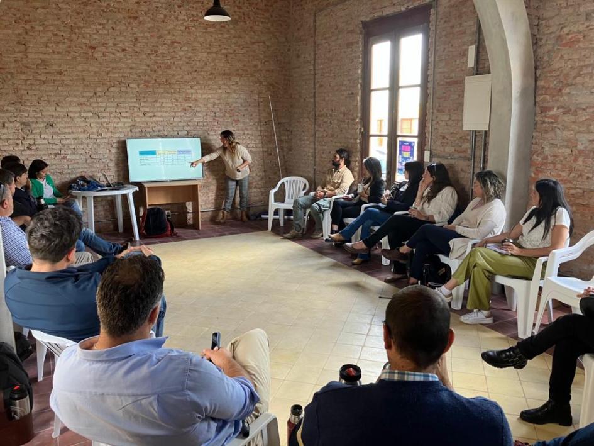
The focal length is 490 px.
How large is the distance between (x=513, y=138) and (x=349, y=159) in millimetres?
3081

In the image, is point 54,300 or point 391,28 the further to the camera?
point 391,28

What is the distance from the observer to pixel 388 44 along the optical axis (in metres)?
6.62

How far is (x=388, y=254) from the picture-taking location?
16.6ft

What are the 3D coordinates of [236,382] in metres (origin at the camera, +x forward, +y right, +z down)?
(1.71, -0.21, 0.55)

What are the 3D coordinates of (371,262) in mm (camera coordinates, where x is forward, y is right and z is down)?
(5875, 891, 464)

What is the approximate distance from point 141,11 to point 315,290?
5.39 m

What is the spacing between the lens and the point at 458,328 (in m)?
3.96

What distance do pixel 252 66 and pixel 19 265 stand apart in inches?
237

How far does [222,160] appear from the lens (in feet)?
27.9

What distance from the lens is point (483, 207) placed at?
4520mm

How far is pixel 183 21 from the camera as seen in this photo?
7.86 m

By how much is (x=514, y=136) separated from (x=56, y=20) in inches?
251

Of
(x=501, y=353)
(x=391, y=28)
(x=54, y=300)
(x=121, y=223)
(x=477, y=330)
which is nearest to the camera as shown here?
(x=54, y=300)

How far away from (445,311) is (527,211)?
3381 mm

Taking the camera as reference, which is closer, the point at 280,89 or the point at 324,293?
the point at 324,293

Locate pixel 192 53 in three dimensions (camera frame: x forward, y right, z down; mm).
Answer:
(8016, -1696, -2749)

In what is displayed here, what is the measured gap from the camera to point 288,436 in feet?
6.26

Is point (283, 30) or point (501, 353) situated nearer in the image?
point (501, 353)

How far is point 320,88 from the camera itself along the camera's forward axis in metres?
8.02

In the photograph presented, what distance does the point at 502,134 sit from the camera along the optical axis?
15.1 ft

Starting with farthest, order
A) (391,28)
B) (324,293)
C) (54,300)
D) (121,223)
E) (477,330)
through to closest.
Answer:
(121,223), (391,28), (324,293), (477,330), (54,300)

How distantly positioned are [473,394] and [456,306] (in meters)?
1.46
